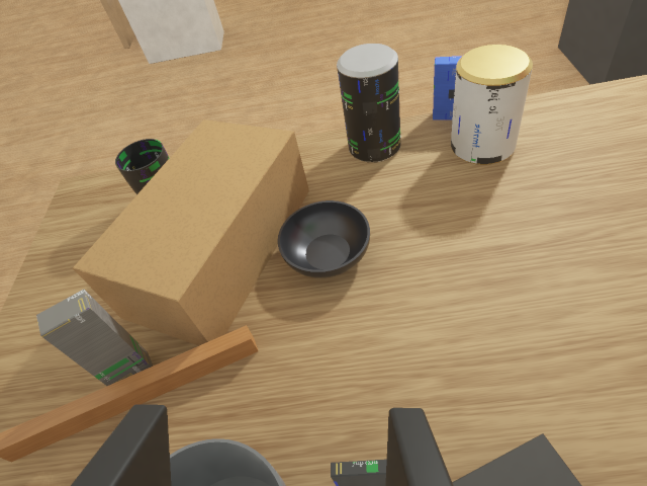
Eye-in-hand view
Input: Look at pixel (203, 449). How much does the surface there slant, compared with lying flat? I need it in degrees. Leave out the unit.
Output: 88
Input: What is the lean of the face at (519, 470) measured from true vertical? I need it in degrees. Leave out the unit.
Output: 90
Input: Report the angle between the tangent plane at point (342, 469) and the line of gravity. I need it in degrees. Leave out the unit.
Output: 89
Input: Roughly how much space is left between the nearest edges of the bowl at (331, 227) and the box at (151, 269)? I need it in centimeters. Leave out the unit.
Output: 1
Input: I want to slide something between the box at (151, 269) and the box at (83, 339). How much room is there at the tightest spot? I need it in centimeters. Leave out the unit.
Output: 2
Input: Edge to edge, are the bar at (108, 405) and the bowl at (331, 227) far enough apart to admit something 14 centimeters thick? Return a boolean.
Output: False
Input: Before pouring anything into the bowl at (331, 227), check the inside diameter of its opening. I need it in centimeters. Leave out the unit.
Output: 9
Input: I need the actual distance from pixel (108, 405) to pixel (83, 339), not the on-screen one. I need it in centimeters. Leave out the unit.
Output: 7
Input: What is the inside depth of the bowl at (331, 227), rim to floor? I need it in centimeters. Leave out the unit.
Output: 3
